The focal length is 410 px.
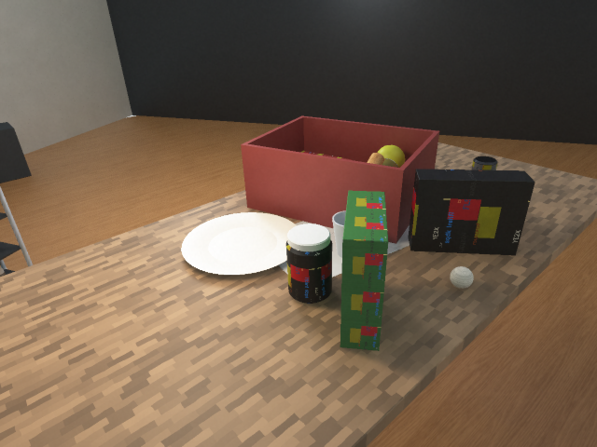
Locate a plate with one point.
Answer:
(238, 243)

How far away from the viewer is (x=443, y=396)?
1.337 m

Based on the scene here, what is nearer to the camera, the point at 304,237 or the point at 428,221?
the point at 304,237

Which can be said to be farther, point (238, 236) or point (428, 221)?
point (238, 236)

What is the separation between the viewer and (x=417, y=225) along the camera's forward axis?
2.718 feet

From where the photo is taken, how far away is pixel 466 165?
1283mm

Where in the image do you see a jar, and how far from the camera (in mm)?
(309,263), 673 mm

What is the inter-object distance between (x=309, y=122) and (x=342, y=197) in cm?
38.3

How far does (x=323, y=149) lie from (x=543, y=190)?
24.10 inches

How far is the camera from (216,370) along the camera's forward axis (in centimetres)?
59.8

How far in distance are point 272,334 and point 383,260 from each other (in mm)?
234

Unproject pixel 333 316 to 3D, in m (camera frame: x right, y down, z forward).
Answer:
(0.059, 0.157, 0.692)

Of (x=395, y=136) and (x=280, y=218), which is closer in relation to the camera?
(x=280, y=218)

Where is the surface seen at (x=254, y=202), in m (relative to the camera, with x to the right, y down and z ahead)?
(-0.114, -0.054, 1.047)

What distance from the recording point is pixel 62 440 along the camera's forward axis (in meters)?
0.508

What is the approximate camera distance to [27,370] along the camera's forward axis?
0.610 m

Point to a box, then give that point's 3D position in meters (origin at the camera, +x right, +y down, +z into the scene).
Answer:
(363,269), at (0.088, 0.063, 0.553)

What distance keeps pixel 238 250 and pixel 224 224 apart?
0.114m

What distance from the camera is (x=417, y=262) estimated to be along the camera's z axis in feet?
2.704

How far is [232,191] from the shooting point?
2.846m
